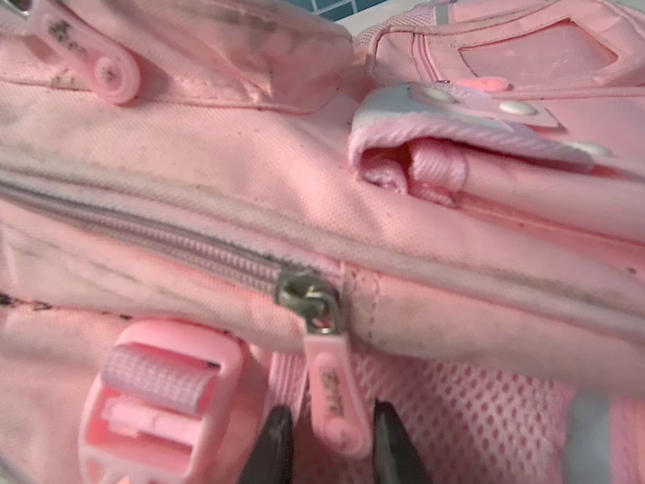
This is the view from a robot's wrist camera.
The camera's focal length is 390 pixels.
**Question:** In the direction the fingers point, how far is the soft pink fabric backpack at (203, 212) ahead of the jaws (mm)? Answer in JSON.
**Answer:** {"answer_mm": 21}

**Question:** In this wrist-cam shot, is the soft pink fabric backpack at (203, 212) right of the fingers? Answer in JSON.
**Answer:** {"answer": false}

